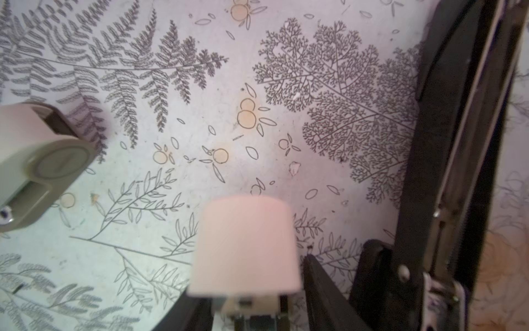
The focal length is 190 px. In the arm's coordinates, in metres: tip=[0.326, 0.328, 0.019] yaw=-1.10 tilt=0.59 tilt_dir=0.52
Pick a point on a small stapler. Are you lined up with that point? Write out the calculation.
Small stapler: at (45, 154)
Spot straight below the gripper: (259, 263)
Offset right in the picture ≈ -0.094 m
Offset up in the picture ≈ 0.051 m
Picture right, in the arm's axes = (cos(yaw), sin(yaw)) = (cos(-1.10), sin(-1.10)) = (0.454, -0.891)
Picture up, in the arm's axes = (-sin(yaw), cos(yaw)) = (0.891, 0.454)
Move = offset right * picture right + offset up * picture up = -0.094 * (0.454, -0.891) + 0.051 * (0.891, 0.454) = (0.003, 0.107) m
Target = tip + move = (0.326, 0.328) + (0.003, 0.107) = (0.329, 0.435) m
Distance to move = sqrt(0.003^2 + 0.107^2) = 0.107 m
Lined up (within 0.02 m)? 0.107 >= 0.02, so no
